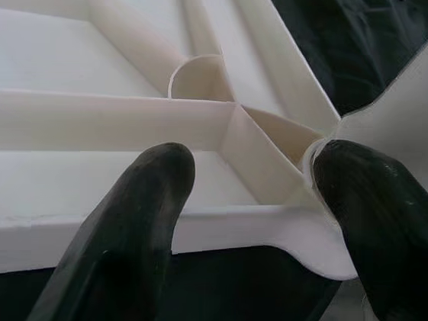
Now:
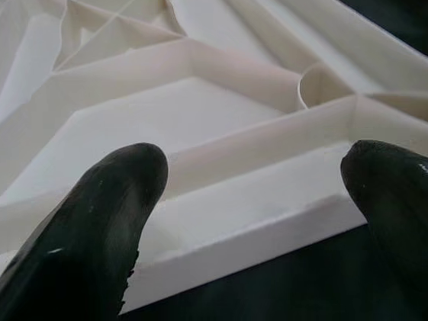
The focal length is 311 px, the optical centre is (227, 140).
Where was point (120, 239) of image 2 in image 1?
on the gripper
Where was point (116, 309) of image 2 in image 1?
on the gripper
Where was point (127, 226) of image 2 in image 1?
on the gripper
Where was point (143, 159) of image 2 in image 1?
on the gripper
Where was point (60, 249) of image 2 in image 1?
on the gripper
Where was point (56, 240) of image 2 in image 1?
on the gripper
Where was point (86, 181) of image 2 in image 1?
on the gripper
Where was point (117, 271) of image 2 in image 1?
on the gripper
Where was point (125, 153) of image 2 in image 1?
on the gripper
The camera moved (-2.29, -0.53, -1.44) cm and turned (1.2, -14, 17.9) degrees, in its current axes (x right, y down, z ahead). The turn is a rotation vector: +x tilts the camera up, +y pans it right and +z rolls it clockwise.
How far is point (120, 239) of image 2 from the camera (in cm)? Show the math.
Match in image 1: it moves with the camera, so can't triangulate
Depth by eye ≈ 6.8 cm
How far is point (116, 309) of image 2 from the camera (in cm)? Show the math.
Match in image 1: it moves with the camera, so can't triangulate
Depth by eye ≈ 6.6 cm
